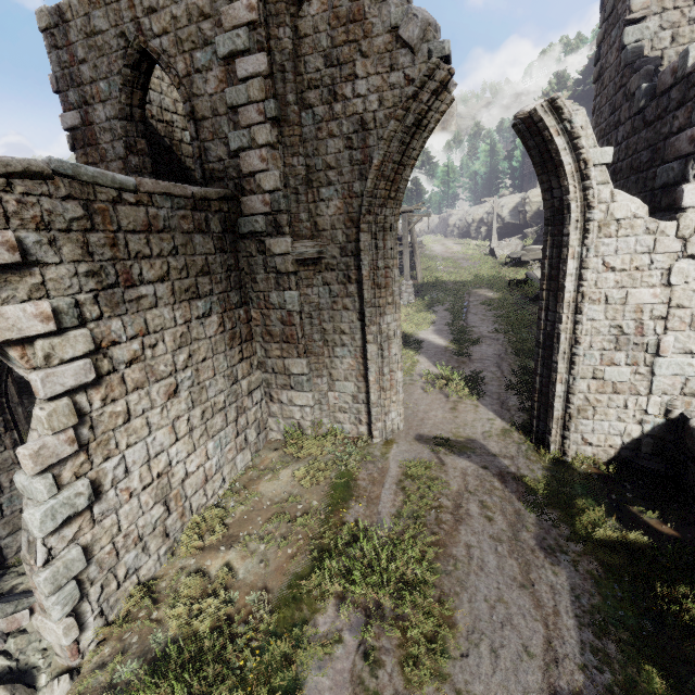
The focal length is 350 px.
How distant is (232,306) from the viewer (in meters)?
7.90

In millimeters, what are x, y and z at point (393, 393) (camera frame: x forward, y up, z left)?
(8500, -1129, -1129)

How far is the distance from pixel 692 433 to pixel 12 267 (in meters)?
10.5

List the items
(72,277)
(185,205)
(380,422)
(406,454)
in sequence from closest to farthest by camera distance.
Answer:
(72,277) → (185,205) → (406,454) → (380,422)

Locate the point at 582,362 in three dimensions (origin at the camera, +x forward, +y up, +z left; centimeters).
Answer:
(690, -29, -467)

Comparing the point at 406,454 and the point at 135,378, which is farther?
the point at 406,454

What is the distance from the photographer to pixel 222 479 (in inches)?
303

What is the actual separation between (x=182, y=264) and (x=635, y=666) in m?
8.83

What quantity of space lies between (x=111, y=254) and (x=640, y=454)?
1025 centimetres

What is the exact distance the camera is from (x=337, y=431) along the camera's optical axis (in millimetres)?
9031

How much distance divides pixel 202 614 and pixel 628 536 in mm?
6877

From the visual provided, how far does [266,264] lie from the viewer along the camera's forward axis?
800 cm

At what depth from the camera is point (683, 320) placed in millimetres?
6156

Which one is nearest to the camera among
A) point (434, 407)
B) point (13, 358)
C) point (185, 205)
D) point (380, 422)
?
point (13, 358)

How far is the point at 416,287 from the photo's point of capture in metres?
22.5

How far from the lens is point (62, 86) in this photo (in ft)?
27.9

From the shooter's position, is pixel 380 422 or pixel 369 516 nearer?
pixel 369 516

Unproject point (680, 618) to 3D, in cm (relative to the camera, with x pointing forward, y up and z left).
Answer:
(424, -331, -406)

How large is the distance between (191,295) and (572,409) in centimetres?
788

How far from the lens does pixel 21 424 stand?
13.1 metres

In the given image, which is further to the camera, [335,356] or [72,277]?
[335,356]

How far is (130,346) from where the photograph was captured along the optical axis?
18.3ft

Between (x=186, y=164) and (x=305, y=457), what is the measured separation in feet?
34.9
